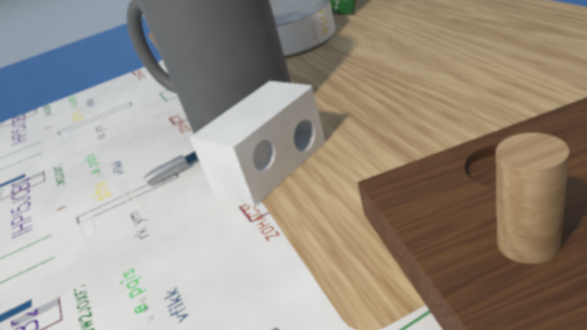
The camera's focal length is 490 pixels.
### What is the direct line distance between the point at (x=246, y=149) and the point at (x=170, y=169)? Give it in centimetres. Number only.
8

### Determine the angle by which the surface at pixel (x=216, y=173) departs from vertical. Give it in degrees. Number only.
0

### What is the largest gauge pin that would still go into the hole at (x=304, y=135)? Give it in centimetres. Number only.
2

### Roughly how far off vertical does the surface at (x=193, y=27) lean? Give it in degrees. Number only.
0

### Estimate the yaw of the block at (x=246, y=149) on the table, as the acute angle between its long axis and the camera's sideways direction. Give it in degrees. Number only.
51

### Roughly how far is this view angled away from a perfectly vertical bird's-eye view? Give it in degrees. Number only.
59

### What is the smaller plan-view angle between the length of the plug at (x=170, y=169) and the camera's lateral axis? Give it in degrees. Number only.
34

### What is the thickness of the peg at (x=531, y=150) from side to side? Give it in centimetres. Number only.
2

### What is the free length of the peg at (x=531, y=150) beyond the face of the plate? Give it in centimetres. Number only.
4

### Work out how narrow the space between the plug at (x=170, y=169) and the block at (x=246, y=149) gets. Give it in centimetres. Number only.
4

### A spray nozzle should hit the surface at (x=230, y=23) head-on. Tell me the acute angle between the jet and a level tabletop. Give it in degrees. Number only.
0

